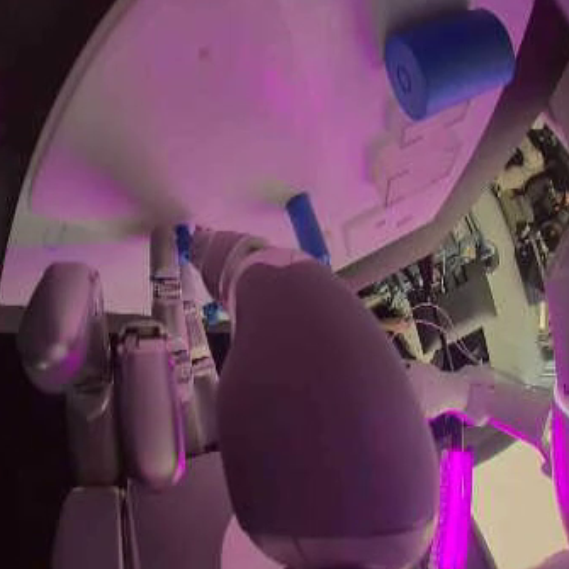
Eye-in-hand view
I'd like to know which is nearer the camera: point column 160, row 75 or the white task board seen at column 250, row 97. Point column 160, row 75.
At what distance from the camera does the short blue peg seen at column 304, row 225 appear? 14.0cm.
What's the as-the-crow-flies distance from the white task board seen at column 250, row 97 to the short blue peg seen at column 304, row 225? 7.0cm.
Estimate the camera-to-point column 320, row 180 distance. 15.4cm.
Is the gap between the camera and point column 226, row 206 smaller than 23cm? Yep.
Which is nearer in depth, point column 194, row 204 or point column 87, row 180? Point column 87, row 180.
